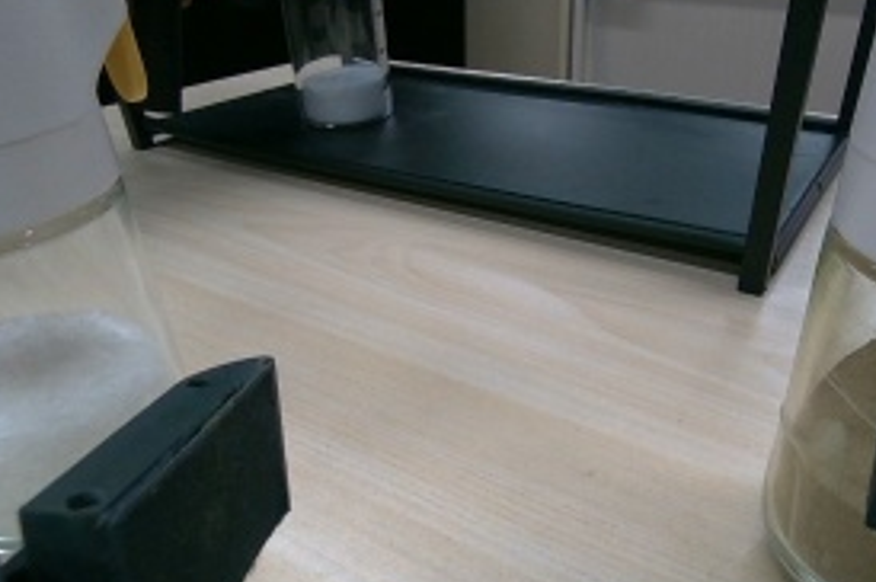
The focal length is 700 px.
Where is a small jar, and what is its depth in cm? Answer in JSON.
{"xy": [340, 78], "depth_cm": 41.6}
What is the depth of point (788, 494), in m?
0.149
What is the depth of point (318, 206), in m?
0.352
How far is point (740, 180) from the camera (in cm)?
34.6
